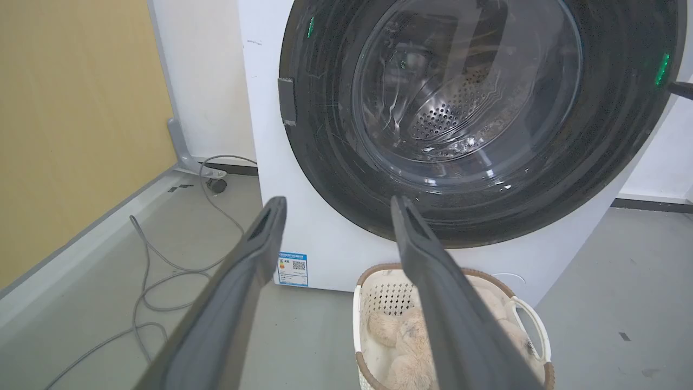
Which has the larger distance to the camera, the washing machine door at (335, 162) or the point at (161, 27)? The point at (161, 27).
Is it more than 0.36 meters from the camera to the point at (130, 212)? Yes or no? Yes.
